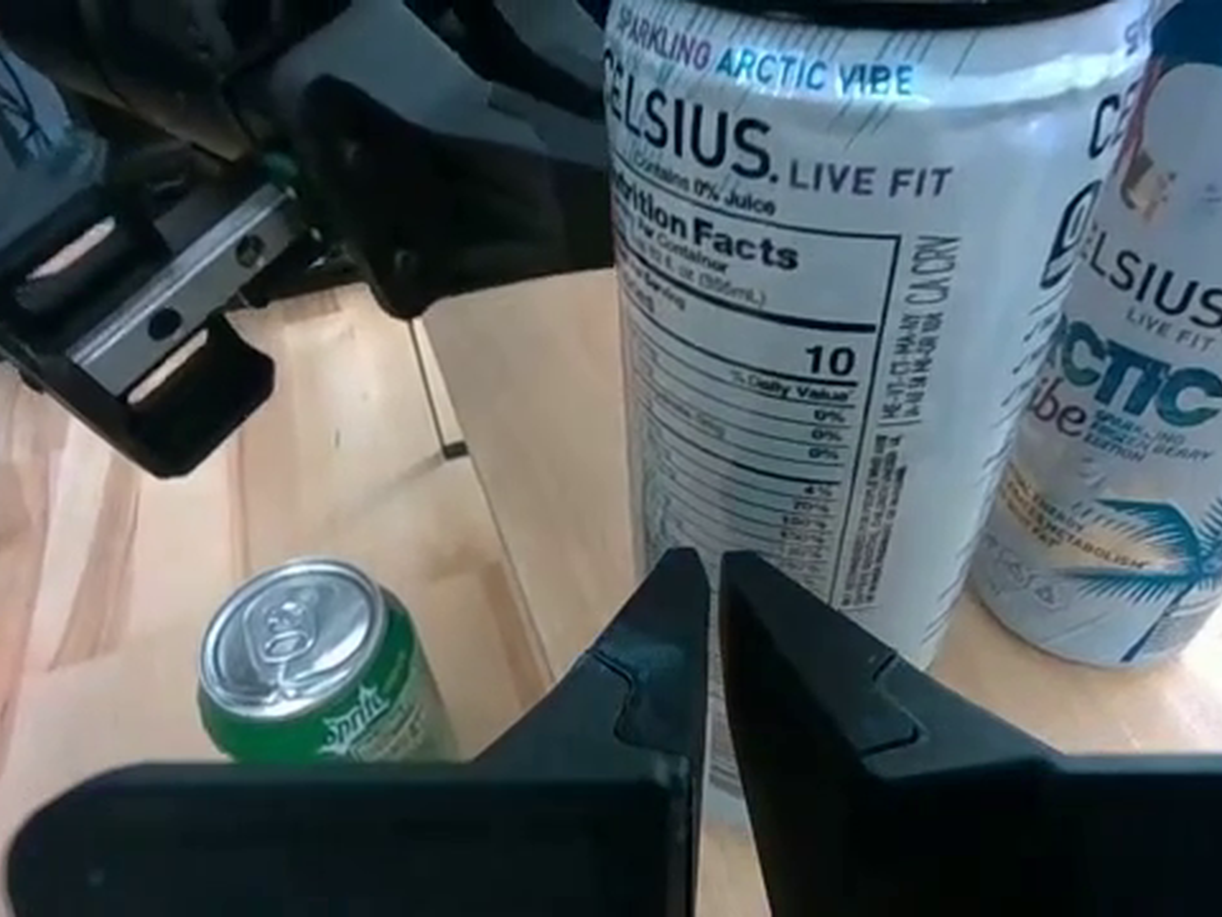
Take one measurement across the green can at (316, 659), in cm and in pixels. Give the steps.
True span ≈ 6.1 cm
Endpoints: (201, 662), (422, 658)
Span in the image = √((422 - 201)² + (662 - 658)²) = 221 px
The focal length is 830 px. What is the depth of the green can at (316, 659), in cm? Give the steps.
Depth = focal length · true span / span in the image = 830 · 6.1 / 221 = 22.9 cm
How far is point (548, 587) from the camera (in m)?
0.22
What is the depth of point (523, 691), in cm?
35.9
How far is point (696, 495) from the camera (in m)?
0.12
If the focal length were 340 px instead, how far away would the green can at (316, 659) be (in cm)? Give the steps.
Depth = focal length · true span / span in the image = 340 · 6.1 / 221 = 9.4 cm
